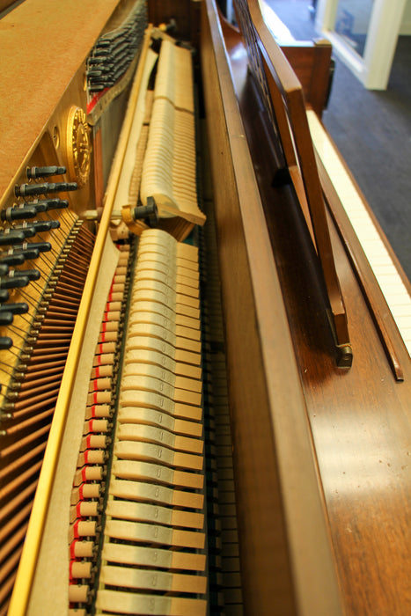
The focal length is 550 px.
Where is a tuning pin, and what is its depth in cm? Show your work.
Position in the image: (43, 188)
Edges: (14, 191), (77, 186)
Size in the image = sqrt((77 - 14)^2 + (191 - 186)^2) = 63 px
Actual size ≈ 4.0 cm
Depth = focal length * actual size / size in the image = 550 * 4.0 / 63 = 34.9 cm
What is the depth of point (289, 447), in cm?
22.7
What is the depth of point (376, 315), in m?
0.38
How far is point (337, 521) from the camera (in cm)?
28.7
